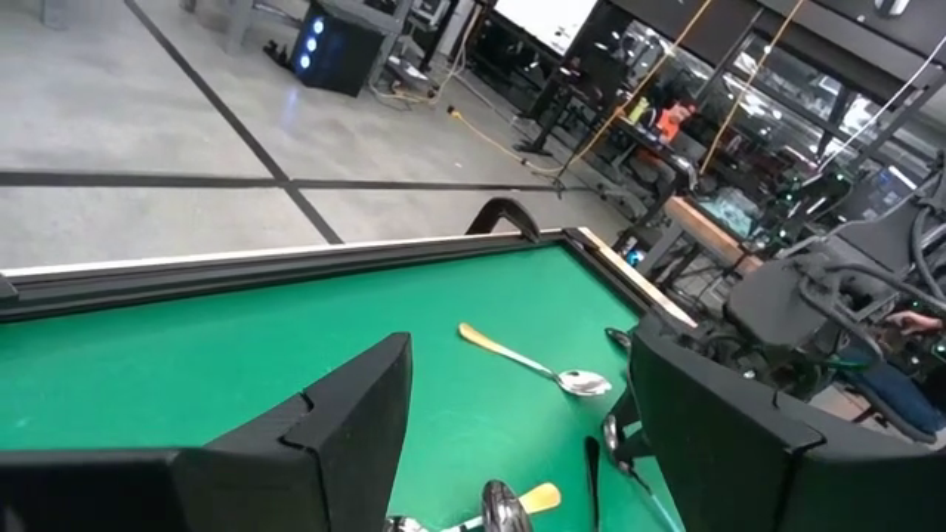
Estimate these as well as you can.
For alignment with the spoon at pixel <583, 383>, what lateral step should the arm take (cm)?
right: 10 centimeters
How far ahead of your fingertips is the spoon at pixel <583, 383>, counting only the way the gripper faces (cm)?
33 centimeters
